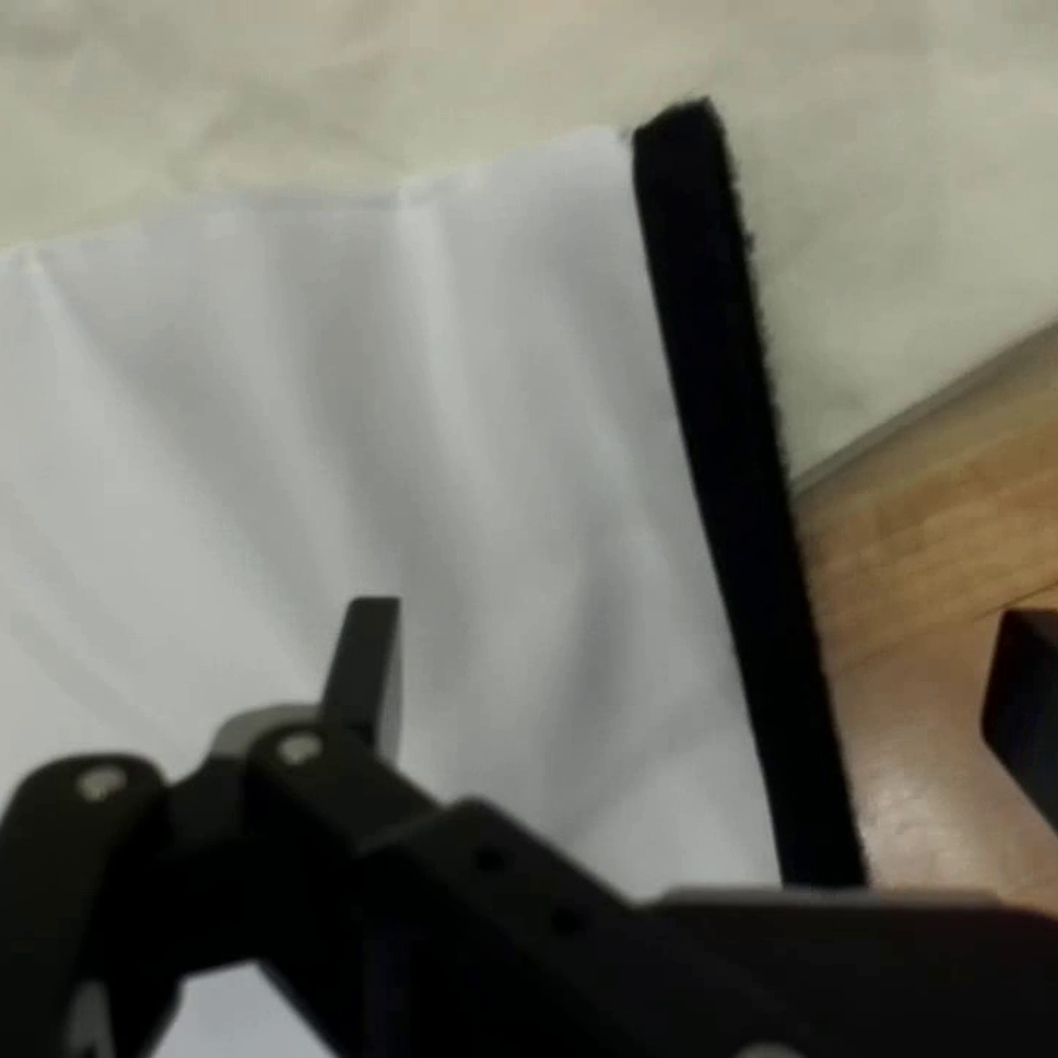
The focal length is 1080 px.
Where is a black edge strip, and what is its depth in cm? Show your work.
Position in the image: (741, 484)
Edges: (698, 508), (788, 491)
Size in pixels = sqrt((788 - 698)^2 + (508 - 491)^2) = 92 px
Actual size ≈ 1.5 cm
Distance from the camera = focal length * actual size / size in pixels = 1080 * 1.5 / 92 = 17.6 cm
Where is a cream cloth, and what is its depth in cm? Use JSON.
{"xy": [960, 191], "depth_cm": 17.3}
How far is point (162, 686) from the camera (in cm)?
21.6
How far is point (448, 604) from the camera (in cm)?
20.2
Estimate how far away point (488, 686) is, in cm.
20.3
